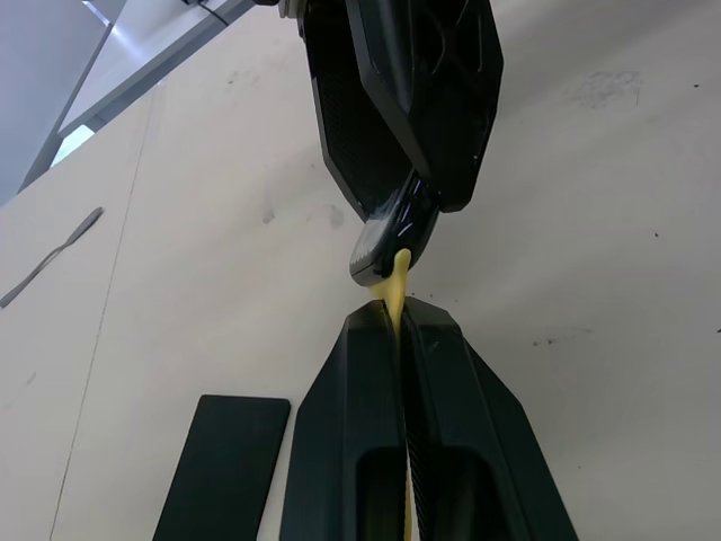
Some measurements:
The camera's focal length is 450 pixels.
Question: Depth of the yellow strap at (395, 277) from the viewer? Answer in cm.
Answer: About 9.4 centimeters.

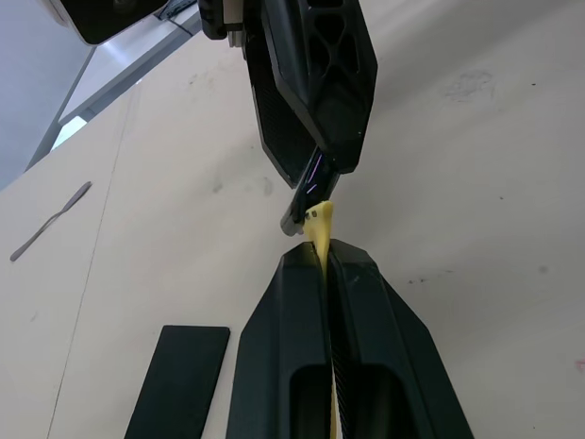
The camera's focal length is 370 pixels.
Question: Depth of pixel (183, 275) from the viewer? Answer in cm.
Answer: About 25.2 centimeters.

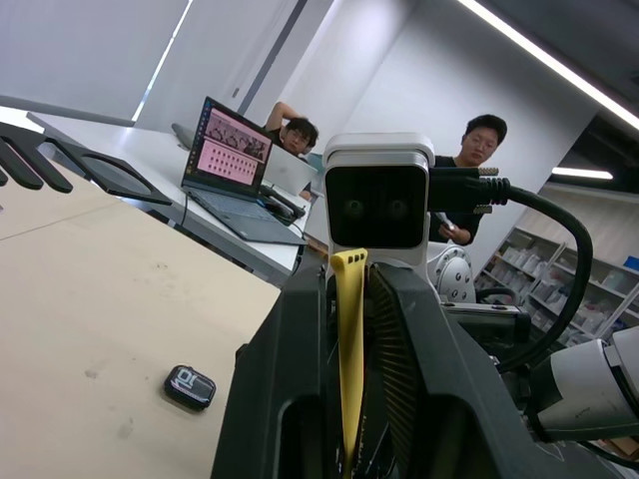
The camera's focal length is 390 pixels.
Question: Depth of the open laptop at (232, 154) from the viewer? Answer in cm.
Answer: About 108.9 centimeters.

